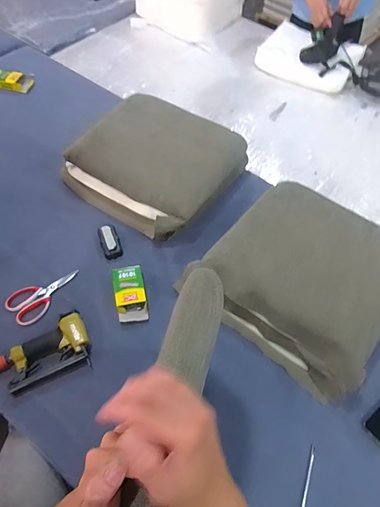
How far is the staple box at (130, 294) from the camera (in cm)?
91.2
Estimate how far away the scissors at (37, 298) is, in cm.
90.2
